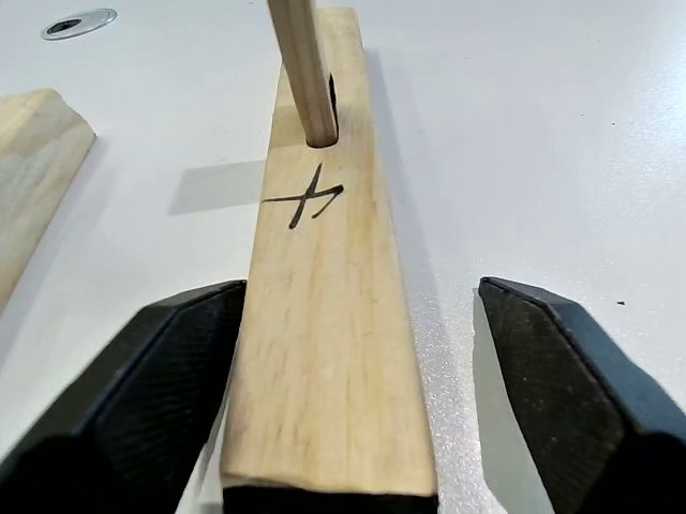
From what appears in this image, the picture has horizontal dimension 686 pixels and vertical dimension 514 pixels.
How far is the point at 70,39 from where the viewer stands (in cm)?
24.4

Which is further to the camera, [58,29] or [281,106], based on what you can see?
[58,29]

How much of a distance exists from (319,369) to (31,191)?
146mm

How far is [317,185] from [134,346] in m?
0.059

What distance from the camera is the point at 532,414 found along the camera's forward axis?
65 millimetres

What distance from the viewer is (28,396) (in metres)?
0.094

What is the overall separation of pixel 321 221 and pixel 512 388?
66mm

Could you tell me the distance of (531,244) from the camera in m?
0.113

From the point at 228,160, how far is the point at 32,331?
9.4 centimetres

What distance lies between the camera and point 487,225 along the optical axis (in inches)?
4.67

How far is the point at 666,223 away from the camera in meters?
0.115

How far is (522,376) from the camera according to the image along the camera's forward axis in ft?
0.223

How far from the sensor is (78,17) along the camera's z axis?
26.7 centimetres

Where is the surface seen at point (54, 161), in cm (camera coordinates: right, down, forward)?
(-13.1, -4.8, 14.0)

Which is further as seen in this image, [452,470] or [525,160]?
[525,160]

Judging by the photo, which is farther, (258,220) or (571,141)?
(571,141)

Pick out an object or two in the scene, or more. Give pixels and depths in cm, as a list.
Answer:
- crossbar (303, 64): 8.6 cm

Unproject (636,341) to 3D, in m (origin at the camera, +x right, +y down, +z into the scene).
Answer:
(0.080, 0.020, 0.093)
